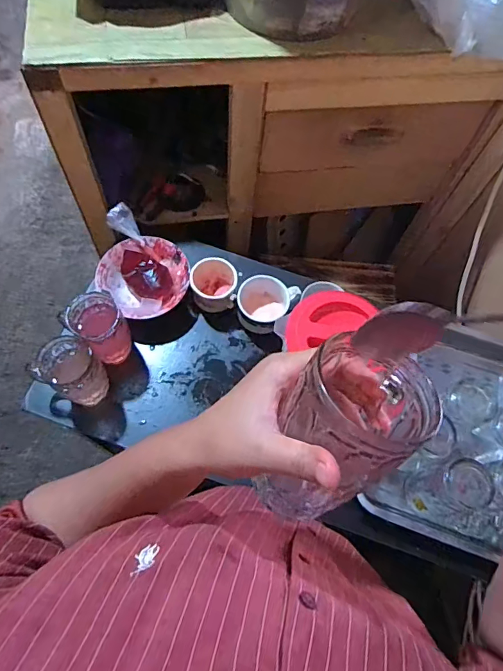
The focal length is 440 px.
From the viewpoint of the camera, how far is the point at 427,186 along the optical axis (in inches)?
38.17

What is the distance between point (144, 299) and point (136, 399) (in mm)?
164

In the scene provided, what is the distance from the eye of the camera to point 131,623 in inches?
8.76

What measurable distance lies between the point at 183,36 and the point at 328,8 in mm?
207

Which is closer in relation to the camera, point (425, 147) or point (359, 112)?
point (359, 112)

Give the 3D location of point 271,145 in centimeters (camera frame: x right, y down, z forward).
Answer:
(3.6, -35.3, 81.4)

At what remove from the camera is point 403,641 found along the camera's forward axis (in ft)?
0.888

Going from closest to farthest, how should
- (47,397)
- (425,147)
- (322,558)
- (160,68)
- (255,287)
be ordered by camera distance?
(322,558), (160,68), (47,397), (255,287), (425,147)

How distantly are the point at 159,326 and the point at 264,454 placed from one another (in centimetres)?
55.4

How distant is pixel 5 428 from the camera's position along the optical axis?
1.471 metres

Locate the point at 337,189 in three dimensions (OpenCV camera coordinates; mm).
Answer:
(189, -319, 958)

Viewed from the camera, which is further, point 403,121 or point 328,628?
point 403,121

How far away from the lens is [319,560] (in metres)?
0.384

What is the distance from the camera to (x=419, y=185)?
968mm

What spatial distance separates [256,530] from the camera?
358 mm

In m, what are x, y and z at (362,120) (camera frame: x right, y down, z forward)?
(0.198, -0.383, 0.781)

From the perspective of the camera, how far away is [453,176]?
93.0 cm

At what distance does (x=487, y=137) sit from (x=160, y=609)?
934mm

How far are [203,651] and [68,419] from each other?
56.0 centimetres

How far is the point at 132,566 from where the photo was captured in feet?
0.843

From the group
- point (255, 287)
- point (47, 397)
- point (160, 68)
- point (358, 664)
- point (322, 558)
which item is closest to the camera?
point (358, 664)

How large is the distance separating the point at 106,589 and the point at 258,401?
0.133 m

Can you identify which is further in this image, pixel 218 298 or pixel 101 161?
pixel 101 161
